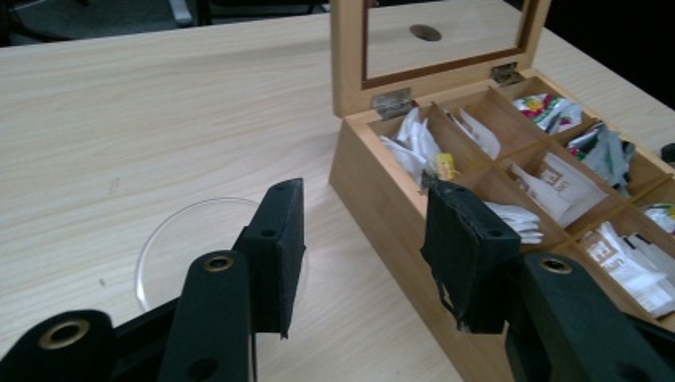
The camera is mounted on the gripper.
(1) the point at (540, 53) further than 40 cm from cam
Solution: yep
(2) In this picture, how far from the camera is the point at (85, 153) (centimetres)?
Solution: 28.8 cm
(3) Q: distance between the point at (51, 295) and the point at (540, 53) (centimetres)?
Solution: 65.4 cm
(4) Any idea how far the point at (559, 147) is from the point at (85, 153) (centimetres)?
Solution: 38.8 cm
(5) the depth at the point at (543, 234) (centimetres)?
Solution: 22.5 cm
